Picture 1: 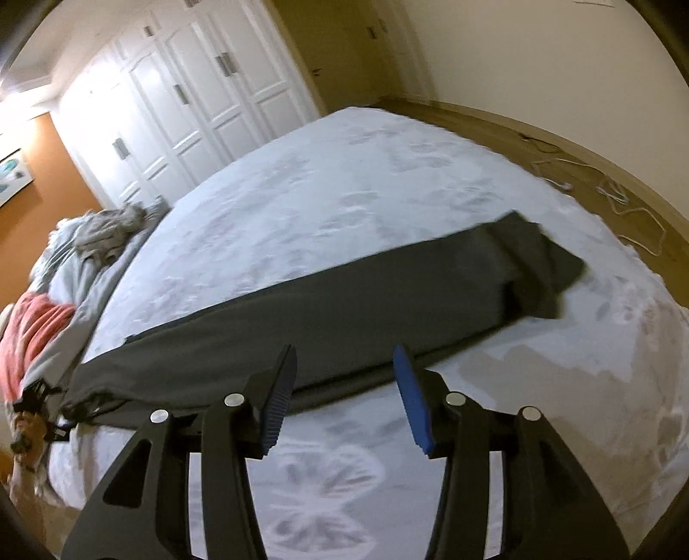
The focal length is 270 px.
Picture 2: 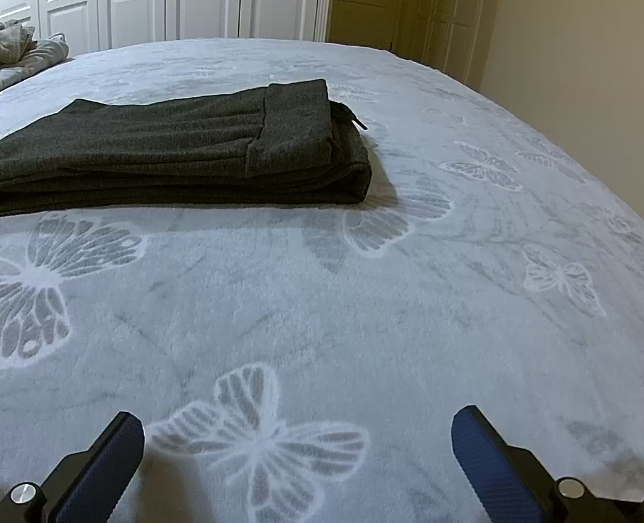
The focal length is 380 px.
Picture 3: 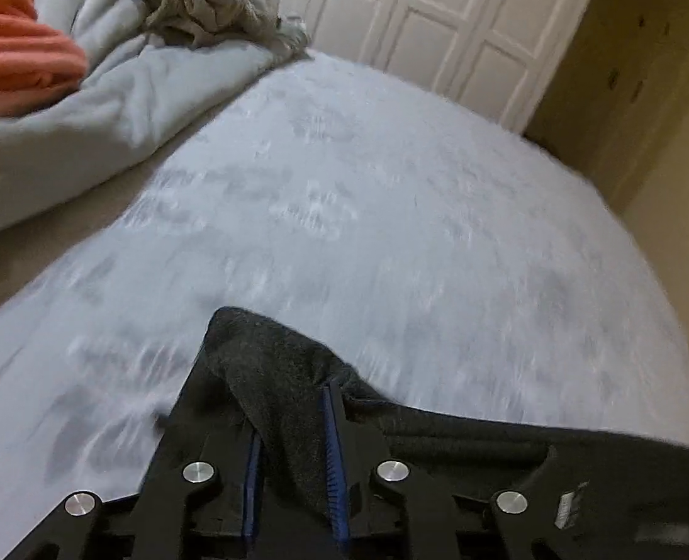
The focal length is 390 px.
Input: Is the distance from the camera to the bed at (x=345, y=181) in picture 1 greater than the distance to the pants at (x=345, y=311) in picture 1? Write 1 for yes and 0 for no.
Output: 1
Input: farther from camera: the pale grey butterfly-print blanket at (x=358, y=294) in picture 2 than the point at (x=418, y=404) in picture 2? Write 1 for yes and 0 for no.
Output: 1
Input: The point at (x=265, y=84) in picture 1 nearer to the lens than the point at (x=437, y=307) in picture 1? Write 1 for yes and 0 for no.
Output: 0
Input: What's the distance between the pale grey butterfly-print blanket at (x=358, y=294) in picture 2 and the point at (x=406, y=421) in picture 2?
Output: 6.8cm
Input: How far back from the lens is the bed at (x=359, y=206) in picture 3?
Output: 53.8cm
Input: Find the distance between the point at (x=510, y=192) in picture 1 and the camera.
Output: 29.1cm
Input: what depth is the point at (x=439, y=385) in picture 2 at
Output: 14.1cm
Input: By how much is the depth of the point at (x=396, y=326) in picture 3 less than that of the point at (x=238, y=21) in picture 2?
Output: 135.1cm
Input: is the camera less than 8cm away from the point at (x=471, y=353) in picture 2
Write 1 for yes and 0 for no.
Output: 0
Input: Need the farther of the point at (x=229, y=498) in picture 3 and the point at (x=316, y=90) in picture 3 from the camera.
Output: The point at (x=316, y=90) in picture 3
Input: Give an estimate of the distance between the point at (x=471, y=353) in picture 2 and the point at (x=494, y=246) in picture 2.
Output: 10.5cm
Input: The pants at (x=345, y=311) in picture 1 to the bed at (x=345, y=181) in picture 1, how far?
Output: 32.6cm
